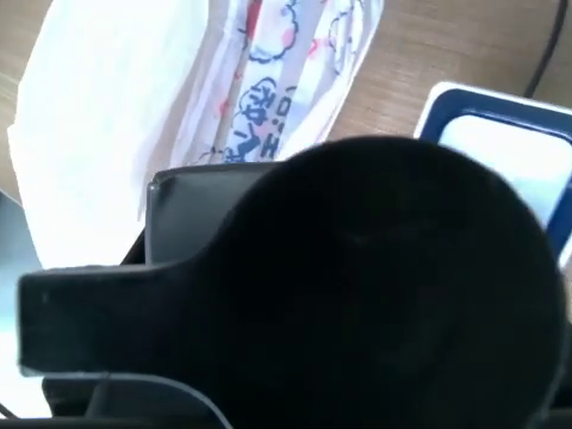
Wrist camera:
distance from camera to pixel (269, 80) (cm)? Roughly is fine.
34
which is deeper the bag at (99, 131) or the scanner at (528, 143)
bag
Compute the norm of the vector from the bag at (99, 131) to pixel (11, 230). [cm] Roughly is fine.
160
